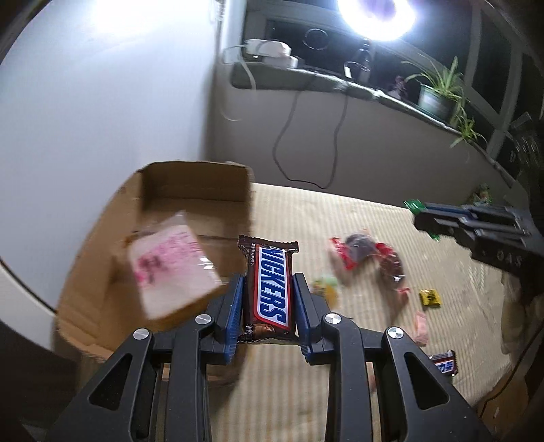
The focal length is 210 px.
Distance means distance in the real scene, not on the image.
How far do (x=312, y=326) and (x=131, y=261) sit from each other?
18.7 centimetres

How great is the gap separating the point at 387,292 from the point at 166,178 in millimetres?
349

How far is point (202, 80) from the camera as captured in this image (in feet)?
1.321

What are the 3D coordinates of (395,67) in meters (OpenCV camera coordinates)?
(0.793, -0.982, 0.833)

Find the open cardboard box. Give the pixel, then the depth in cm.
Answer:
[101, 272], 17.1 cm

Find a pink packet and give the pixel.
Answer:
(422, 326)

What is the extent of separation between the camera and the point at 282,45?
40.0cm

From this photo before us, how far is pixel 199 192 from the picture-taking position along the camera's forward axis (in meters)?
0.300

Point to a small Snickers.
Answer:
[445,367]

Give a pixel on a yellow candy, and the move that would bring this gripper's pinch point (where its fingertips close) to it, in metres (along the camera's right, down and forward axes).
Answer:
(430, 298), offset (0.232, 0.069, 0.088)

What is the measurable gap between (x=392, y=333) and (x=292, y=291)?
0.056 m

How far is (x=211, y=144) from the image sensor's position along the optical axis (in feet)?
1.969

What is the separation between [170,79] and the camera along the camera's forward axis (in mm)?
270

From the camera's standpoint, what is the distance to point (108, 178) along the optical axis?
0.634 ft

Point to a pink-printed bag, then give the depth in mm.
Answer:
(173,268), 178 mm

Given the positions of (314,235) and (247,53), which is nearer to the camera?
(314,235)

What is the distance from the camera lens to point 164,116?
293 millimetres

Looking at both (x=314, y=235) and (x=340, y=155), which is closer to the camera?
(x=314, y=235)

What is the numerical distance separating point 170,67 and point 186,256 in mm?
319

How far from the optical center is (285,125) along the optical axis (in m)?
0.547

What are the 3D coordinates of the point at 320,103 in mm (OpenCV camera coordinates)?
(146, -340, 497)

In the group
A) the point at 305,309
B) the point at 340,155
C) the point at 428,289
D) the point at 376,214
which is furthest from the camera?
the point at 340,155
